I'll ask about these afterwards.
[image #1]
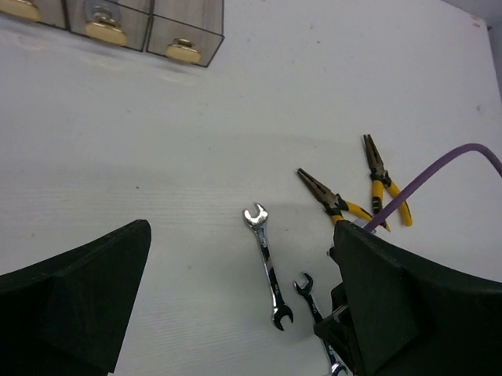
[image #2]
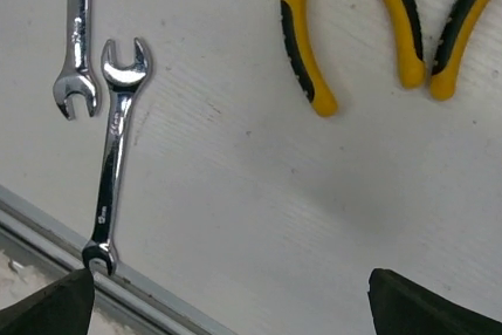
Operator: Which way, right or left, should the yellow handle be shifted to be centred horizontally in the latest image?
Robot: left
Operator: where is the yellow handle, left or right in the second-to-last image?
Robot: right
